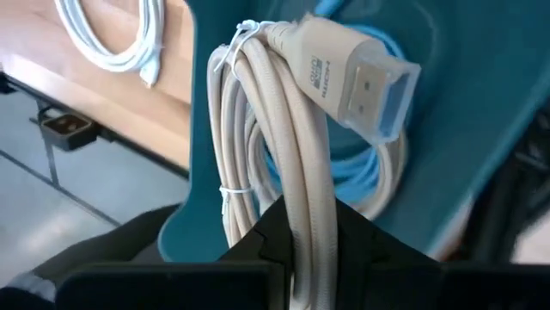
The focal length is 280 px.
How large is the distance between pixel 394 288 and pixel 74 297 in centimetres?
4.8

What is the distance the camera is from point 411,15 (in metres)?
0.184

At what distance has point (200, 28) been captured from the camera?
17.7 cm

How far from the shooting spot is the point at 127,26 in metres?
0.292

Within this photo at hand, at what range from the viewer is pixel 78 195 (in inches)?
84.82

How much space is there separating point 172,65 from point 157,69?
0.062 ft

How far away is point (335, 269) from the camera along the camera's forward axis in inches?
2.98

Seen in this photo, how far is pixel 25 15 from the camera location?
0.344 meters

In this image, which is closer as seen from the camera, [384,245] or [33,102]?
[384,245]

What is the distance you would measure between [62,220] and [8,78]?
2.616 m

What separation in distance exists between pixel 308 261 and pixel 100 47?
1.137 ft

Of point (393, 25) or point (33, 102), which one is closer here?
point (393, 25)

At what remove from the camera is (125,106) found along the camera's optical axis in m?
0.349

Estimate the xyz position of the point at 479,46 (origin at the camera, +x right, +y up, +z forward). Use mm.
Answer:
(121, 65, 164)

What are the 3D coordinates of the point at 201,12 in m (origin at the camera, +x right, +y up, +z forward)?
(-0.047, 0.091, 0.173)

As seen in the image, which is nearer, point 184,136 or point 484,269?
point 484,269

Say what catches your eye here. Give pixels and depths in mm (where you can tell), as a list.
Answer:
- beige coiled cable [257, 129]
- blue cable [365, 168]
- beige coil [302, 202]: 77 mm
- wide flat plug [357, 73]: 66 mm

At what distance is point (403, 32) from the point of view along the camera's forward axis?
189 millimetres
